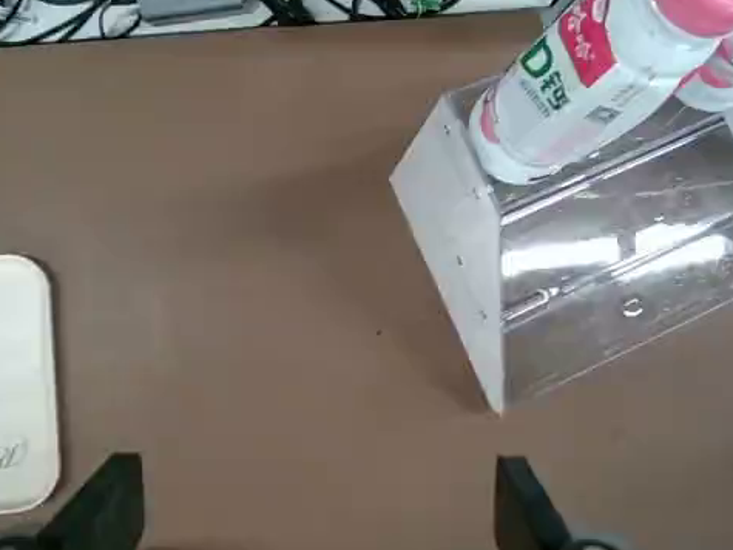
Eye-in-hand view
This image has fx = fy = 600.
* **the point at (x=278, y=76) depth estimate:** 0.567 m
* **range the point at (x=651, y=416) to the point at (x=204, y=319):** 0.434 m
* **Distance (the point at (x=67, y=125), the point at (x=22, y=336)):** 0.194 m
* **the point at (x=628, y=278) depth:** 0.567 m
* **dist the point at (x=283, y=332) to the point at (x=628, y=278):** 0.328 m
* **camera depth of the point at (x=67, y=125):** 0.542 m
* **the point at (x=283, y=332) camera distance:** 0.549 m
